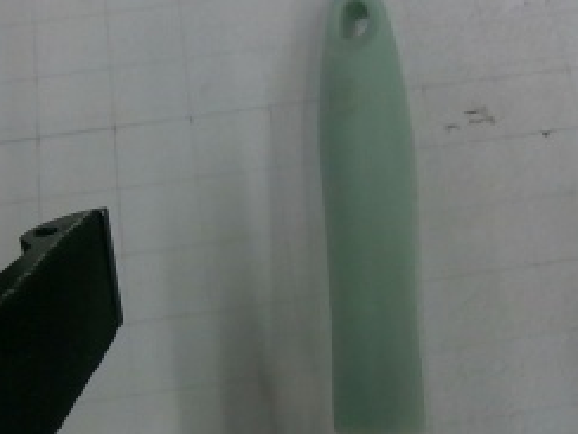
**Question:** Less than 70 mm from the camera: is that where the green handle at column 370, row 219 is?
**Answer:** no

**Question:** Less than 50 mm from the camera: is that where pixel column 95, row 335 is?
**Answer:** no

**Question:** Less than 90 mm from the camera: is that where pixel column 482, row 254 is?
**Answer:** no

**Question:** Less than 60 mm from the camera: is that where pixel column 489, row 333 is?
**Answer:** no

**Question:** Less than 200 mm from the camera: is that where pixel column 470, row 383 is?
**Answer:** yes

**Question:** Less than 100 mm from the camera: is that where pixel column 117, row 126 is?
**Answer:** no

